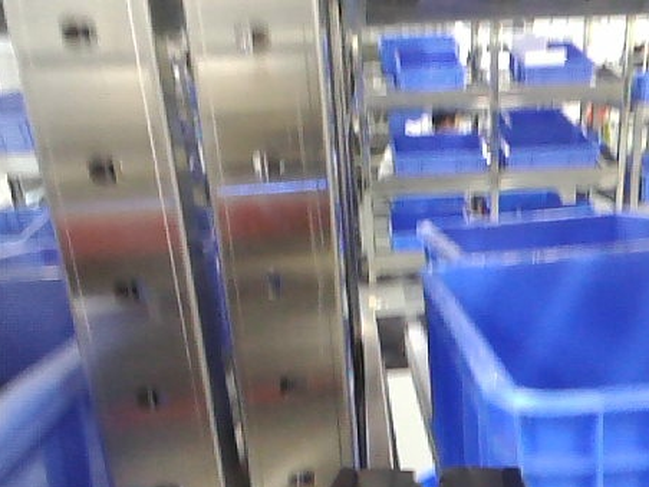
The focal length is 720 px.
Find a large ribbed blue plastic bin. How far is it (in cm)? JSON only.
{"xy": [565, 229], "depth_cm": 116.1}
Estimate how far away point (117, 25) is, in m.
0.252
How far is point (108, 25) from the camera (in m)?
0.252
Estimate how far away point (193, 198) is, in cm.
28.6
